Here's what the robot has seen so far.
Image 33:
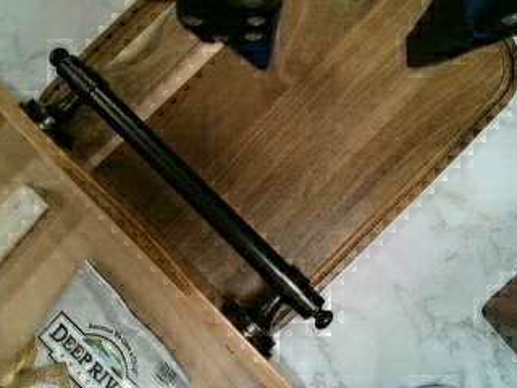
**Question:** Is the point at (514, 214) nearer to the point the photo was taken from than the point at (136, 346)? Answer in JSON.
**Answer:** {"estimate": false}

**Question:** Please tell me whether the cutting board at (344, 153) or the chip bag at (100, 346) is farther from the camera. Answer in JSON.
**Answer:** {"estimate": "cutting board"}

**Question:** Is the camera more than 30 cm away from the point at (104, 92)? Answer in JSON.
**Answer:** {"estimate": true}

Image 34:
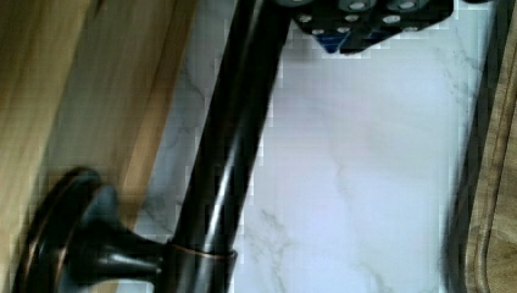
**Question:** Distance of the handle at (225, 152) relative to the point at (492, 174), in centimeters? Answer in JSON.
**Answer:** {"estimate_cm": 17.7}

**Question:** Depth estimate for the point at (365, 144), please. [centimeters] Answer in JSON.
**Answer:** {"estimate_cm": 23.0}

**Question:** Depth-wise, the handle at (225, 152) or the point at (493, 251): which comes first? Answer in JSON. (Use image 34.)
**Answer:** {"estimate": "handle at (225, 152)"}

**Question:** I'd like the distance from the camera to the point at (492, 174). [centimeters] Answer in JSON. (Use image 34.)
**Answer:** {"estimate_cm": 21.8}

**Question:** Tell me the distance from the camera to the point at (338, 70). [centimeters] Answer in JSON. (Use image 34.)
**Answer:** {"estimate_cm": 23.2}

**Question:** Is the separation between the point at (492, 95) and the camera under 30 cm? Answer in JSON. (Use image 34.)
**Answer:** {"estimate": true}

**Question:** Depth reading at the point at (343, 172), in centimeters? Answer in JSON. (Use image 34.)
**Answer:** {"estimate_cm": 22.7}

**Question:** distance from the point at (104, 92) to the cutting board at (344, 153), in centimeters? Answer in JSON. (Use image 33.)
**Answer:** {"estimate_cm": 21.4}

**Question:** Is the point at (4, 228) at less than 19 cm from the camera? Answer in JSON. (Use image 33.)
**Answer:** {"estimate": false}

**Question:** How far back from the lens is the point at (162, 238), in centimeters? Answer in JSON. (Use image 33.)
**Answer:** {"estimate_cm": 41.6}

